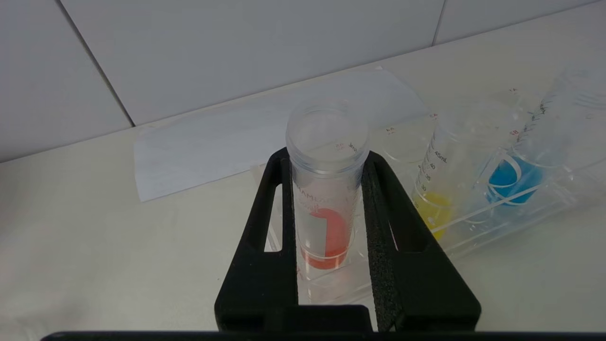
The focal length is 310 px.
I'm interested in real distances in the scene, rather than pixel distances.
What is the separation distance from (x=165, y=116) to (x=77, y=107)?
0.271 feet

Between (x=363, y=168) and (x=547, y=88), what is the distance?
35.9 cm

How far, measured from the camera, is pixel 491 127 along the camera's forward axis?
14.2 cm

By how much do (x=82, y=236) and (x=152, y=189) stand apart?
6.5cm

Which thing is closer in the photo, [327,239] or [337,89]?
[327,239]

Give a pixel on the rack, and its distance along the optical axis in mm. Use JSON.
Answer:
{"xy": [473, 227], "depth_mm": 237}

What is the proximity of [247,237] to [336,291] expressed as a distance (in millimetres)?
146

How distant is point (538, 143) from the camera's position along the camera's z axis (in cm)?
18.3

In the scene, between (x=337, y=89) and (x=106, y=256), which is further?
(x=337, y=89)

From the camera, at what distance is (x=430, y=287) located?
0.07m

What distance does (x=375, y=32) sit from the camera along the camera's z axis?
1.228 feet

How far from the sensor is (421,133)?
0.30 m

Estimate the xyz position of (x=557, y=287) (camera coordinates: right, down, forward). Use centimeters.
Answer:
(17.7, 8.2, 20.8)

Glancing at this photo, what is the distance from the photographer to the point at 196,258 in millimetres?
233

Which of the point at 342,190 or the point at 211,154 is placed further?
the point at 211,154

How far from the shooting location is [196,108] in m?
0.35

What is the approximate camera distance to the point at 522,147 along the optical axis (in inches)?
7.48

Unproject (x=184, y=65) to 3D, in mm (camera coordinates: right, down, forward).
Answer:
(-120, -106, 315)
